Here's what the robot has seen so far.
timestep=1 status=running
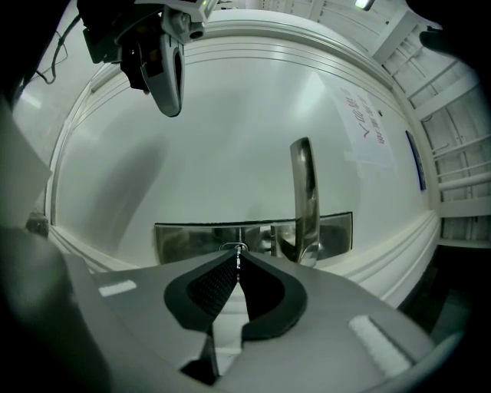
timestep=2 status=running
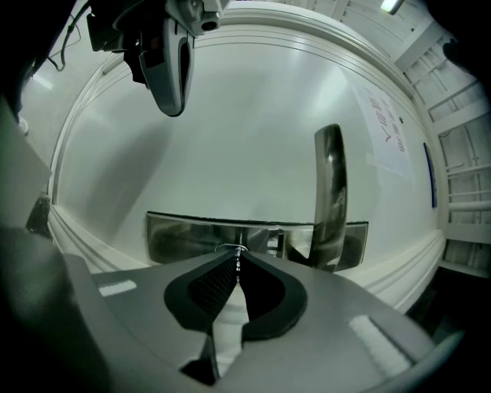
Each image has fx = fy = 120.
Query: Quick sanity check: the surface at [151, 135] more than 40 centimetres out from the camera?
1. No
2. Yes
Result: 1.
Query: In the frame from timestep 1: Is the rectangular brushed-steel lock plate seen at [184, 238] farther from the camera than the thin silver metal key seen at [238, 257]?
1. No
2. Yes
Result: 2.
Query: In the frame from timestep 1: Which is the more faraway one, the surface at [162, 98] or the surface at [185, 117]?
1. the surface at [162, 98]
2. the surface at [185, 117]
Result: 2.
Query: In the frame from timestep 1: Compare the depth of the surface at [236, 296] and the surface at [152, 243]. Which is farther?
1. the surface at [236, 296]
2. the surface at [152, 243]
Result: 2.
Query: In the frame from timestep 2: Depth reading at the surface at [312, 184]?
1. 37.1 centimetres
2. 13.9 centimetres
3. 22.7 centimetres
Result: 2.
